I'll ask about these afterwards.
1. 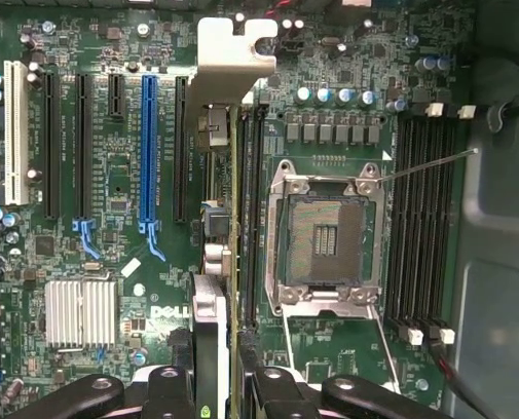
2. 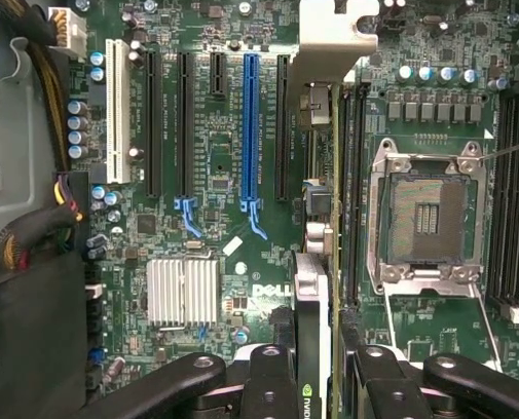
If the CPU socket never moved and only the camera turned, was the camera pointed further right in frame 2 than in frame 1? No
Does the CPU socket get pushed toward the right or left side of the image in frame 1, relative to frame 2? Left
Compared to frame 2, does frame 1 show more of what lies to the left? No
